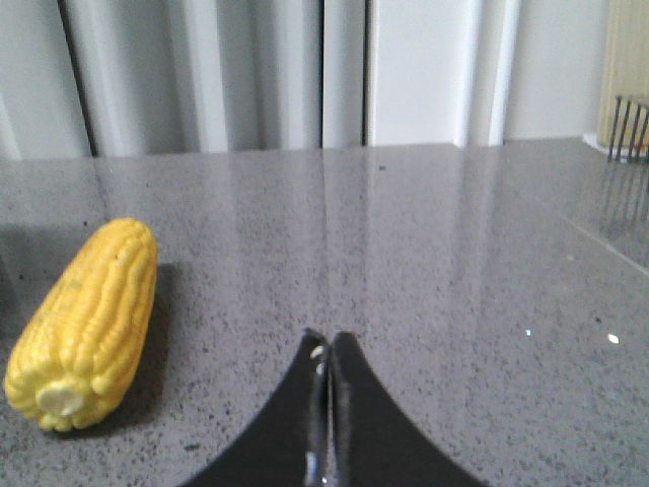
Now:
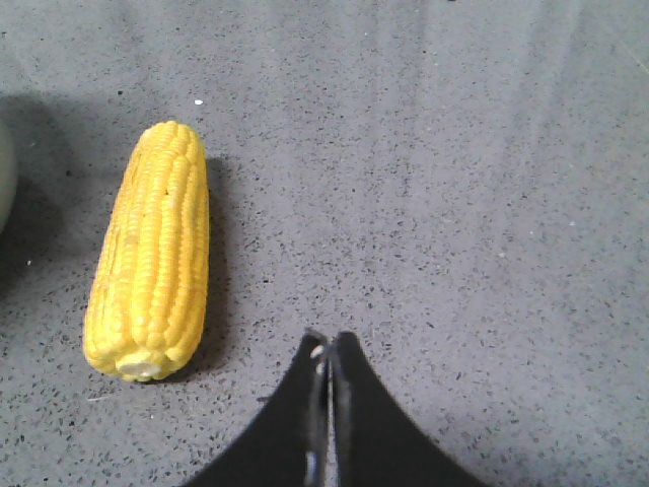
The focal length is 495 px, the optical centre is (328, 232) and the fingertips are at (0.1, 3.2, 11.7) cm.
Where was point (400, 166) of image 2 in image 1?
[339, 266]
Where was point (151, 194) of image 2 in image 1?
[102, 257]
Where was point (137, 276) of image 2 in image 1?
[75, 309]
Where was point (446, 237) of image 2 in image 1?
[383, 312]
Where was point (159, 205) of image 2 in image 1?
[108, 264]
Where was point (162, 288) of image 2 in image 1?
[99, 319]
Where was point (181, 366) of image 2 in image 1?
[106, 410]
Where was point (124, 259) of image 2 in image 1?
[65, 299]
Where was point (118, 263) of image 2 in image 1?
[58, 302]
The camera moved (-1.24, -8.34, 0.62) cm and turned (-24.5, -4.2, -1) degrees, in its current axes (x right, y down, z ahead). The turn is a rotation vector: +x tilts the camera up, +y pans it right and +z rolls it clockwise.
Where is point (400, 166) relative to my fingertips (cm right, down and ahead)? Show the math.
Same point in image 1: (339, 266)
Lens distortion: small
Corrected for the turn = (339, 266) rotated by (24.5, 4.2, 1) degrees = (379, 46)
Shift in y = 46 - 166 = -120 px
Pixels from centre = 46 - 232 = -186 px
Depth = (focal length * move down - pixels from centre * move ahead) / shift = (495 * (-8.34) - (-186) * 0.62) / (-120) = (-4128.3 - (-115.32)) / (-120) = -4012.98 / (-120) = 33.4 cm
Right of the camera = (x - centre x) * depth / focal length = (400 - 328) * 33.4 / 495 = 4.9 cm
Down from the camera = (y - centre y) * depth / focal length = (166 - 232) * 33.4 / 495 = -4.5 cm
From the fingertips = (right, down, depth) - fingertips = (4.9, -4.5, 33.4) - (0.1, 3.2, 11.7) = (4.8, -7.7, 21.7) cm
Between the fingers? no
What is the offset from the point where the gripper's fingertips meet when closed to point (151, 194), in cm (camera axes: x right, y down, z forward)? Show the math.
Same point in image 1: (102, 257)
Lens distortion: small
Corrected for the turn = (102, 257) rotated by (24.5, 4.2, 1) degrees = (132, 35)
Shift in y = 35 - 194 = -159 px
Pixels from centre = 35 - 232 = -197 px
Depth = (focal length * move down - pixels from centre * move ahead) / shift = (495 * (-8.34) - (-197) * 0.62) / (-159) = (-4128.3 - (-122.14)) / (-159) = -4006.16 / (-159) = 25.2 cm
Right of the camera = (x - centre x) * depth / focal length = (151 - 328) * 25.2 / 495 = -9.0 cm
Down from the camera = (y - centre y) * depth / focal length = (194 - 232) * 25.2 / 495 = -1.9 cm
From the fingertips = (right, down, depth) - fingertips = (-9.0, -1.9, 25.2) - (0.1, 3.2, 11.7) = (-9.1, -5.1, 13.5) cm
Between the fingers? no
